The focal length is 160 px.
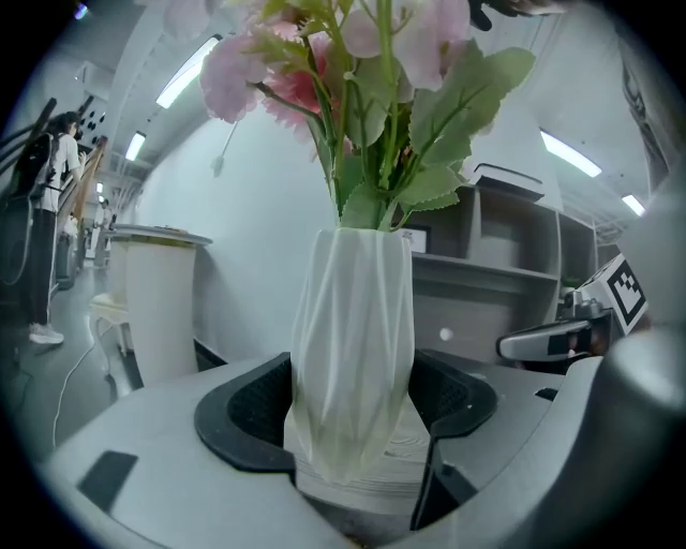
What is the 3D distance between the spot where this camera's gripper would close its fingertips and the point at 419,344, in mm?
487

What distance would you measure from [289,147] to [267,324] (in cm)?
89.7

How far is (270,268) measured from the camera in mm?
683

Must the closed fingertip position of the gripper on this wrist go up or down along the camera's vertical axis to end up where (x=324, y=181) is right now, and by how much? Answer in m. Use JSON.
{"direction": "up", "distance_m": 0.449}

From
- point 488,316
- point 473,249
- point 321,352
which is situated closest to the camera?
point 321,352

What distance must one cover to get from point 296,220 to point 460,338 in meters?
0.773

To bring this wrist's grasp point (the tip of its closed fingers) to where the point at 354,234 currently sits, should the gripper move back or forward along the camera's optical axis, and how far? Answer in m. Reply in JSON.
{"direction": "back", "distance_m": 0.020}

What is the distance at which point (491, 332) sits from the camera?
1.400 feet

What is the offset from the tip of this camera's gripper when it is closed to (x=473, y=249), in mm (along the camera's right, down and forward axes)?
(330, -119, 252)

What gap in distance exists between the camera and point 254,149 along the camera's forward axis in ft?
2.513

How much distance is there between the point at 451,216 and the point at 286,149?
84.3cm

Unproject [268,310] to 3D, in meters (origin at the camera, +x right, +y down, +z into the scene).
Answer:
(-0.348, 0.164, 0.679)

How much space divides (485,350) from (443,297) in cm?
25.6

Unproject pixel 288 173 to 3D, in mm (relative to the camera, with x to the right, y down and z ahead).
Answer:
(-275, -489, 685)

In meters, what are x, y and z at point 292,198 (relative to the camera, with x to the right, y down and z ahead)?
(-0.242, -0.339, 0.671)

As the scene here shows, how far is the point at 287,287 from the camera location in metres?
0.657

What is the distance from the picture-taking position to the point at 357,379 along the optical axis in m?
0.083

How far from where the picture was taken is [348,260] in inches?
3.52

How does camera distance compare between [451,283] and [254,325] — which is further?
[254,325]

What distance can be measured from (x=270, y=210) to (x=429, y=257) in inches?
27.57

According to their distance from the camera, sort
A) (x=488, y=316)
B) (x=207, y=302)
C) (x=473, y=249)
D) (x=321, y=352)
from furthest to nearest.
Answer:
(x=207, y=302) → (x=488, y=316) → (x=473, y=249) → (x=321, y=352)

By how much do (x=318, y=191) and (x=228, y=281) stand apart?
0.652 meters

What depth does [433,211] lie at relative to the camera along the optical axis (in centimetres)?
49.0

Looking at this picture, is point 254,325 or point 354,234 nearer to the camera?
point 354,234

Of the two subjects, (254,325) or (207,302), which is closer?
(254,325)

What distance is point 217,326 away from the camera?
775 millimetres

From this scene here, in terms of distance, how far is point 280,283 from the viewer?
0.667m
